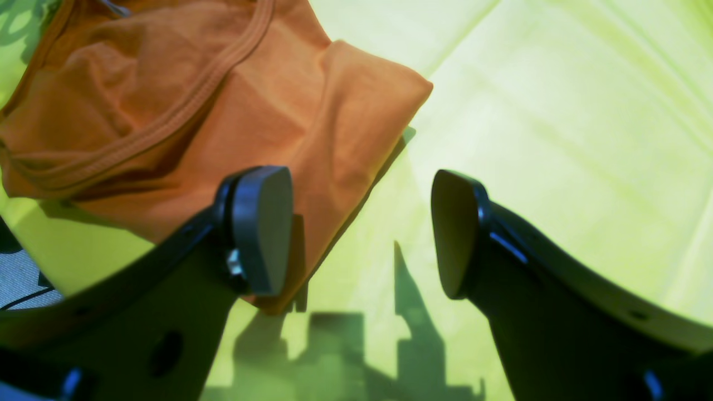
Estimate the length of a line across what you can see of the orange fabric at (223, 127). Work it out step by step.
Real size: about 23.7 cm
Endpoints: (40, 44), (366, 192)
Size in the image = sqrt((366 - 40)^2 + (192 - 44)^2) = 358 px
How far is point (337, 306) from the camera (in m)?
0.207
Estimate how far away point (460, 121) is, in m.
0.243
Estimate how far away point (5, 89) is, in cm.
20.6
